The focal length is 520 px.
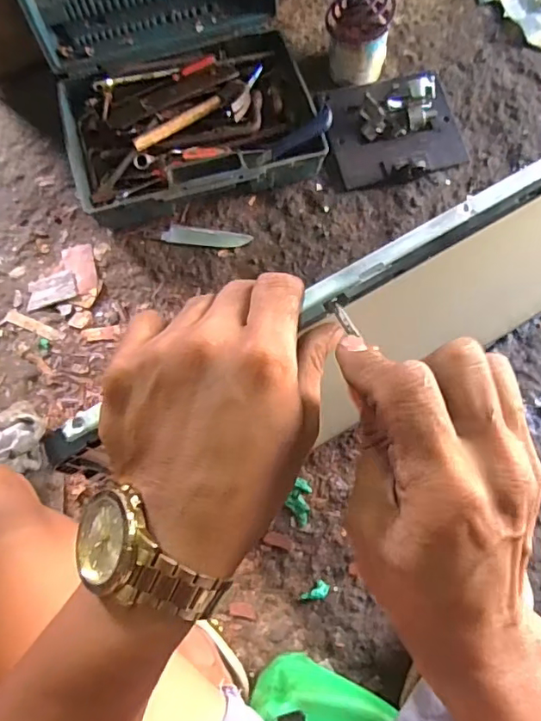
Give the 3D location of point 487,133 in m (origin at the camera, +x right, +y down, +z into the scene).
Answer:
(0.400, -0.419, 0.970)

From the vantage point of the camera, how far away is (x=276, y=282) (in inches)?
9.23

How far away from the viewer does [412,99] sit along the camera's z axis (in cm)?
90.8

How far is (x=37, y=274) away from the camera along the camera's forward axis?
2.938 feet

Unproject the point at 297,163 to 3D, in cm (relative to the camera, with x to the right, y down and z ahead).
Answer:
(4.6, -33.4, 88.7)

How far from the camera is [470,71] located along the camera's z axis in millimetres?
1012

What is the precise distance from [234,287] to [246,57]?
2.997 feet

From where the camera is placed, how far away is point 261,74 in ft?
3.214

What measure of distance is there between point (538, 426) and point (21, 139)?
102.6cm

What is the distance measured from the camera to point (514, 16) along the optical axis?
3.375ft

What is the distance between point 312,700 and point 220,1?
1065mm

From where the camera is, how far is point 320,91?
0.973 meters

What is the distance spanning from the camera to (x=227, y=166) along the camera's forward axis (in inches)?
34.83

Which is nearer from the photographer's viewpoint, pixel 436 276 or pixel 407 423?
pixel 407 423

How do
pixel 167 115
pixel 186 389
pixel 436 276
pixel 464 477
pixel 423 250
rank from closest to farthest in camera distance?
pixel 464 477, pixel 186 389, pixel 423 250, pixel 436 276, pixel 167 115

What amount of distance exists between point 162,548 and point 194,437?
0.046 m

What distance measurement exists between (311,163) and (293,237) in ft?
0.419

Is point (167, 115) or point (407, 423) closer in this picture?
point (407, 423)

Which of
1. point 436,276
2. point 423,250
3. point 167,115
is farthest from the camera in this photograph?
point 167,115

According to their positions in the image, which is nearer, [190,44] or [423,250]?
[423,250]

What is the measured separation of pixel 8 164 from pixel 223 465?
0.982 meters

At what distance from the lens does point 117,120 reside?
963 millimetres

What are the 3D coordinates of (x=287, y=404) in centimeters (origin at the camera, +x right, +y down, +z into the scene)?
(0.7, 1.8, 21.1)
